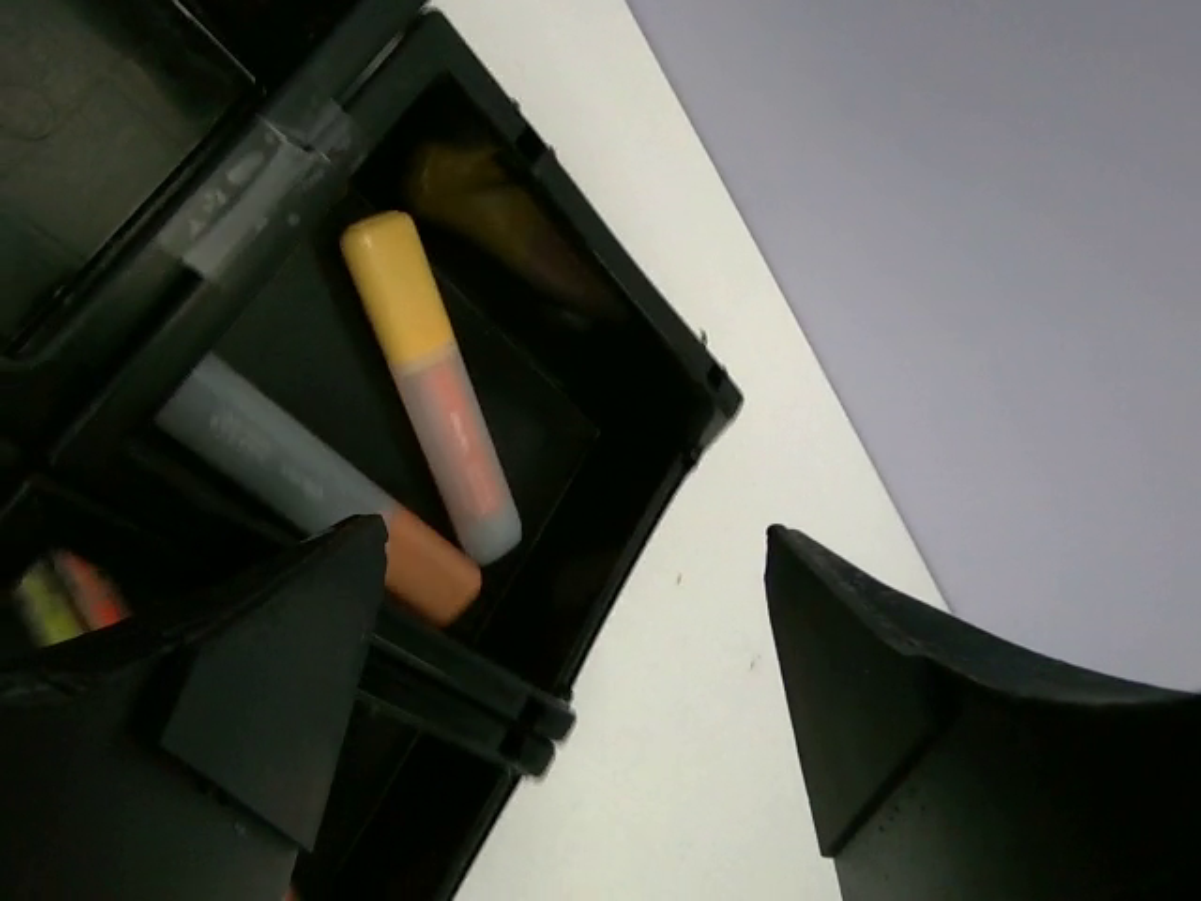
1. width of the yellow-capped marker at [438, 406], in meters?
0.022 meters or so.
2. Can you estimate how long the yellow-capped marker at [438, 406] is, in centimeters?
About 11.9 centimeters.
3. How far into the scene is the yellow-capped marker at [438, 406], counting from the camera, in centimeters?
Close to 23.3 centimeters.
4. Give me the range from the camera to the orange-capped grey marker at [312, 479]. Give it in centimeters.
Somewhere near 19.9 centimeters.
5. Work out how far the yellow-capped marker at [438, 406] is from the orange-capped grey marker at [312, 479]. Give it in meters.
roughly 0.048 meters
